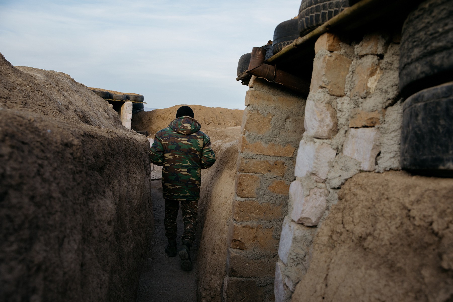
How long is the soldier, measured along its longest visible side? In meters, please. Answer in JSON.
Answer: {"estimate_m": 1.69}
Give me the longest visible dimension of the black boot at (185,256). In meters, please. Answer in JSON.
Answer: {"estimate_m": 0.30}
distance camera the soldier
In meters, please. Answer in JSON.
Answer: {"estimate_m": 3.74}
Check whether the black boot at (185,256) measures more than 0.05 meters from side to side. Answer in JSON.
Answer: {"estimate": true}
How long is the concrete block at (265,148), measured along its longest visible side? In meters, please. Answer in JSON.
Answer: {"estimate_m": 0.44}
